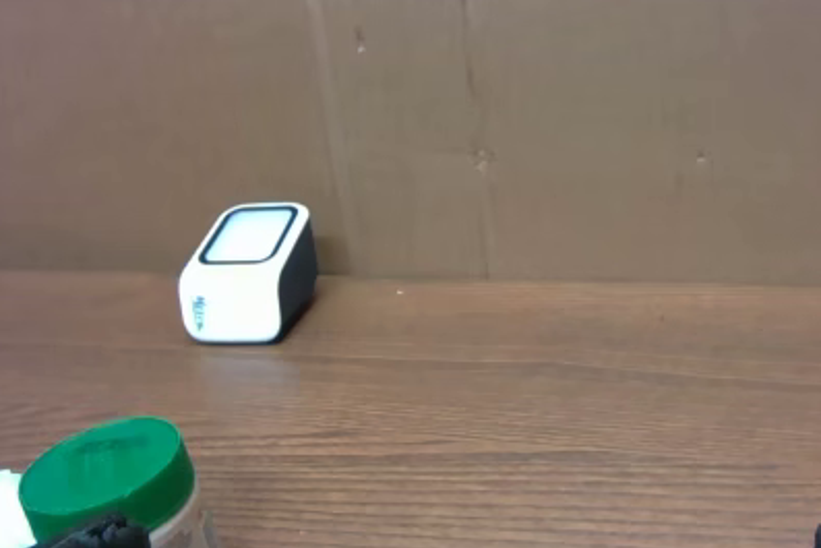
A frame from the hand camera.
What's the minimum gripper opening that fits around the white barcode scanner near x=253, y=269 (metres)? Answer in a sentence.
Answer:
The span of the white barcode scanner near x=253, y=269 from edge to edge is 0.114 m.
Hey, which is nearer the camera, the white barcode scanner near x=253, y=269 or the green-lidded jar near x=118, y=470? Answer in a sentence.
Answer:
Between the white barcode scanner near x=253, y=269 and the green-lidded jar near x=118, y=470, the one more in the foreground is the green-lidded jar.
